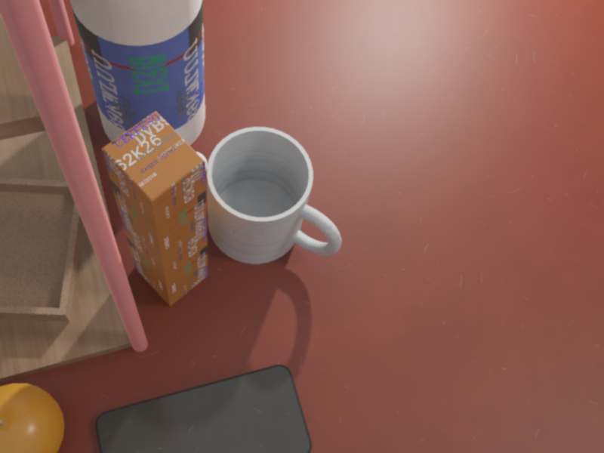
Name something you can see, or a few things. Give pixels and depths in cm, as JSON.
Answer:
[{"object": "box", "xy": [161, 204], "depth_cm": 41.9}]

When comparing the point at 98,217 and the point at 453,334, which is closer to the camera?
the point at 98,217

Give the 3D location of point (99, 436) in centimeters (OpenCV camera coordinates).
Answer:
(-14.3, 14.8, 52.9)

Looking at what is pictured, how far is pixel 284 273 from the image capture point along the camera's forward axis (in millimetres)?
601

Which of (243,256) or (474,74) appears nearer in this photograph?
(243,256)

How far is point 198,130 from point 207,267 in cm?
12.8

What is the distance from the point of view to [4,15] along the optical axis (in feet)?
0.69

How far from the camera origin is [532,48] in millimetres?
720

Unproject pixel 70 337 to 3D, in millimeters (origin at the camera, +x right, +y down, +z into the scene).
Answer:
(-171, 82, 553)

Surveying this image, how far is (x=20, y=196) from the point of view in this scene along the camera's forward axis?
0.59 metres

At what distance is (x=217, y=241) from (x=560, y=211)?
29.9 centimetres

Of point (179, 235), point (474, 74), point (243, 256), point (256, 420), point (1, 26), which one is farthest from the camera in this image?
point (474, 74)

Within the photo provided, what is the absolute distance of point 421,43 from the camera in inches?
27.88

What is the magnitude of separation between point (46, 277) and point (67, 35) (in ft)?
0.73

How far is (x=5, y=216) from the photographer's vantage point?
58.1 centimetres

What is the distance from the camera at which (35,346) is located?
1.795 ft

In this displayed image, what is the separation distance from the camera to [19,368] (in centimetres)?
54.0

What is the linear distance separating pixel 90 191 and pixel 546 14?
571mm
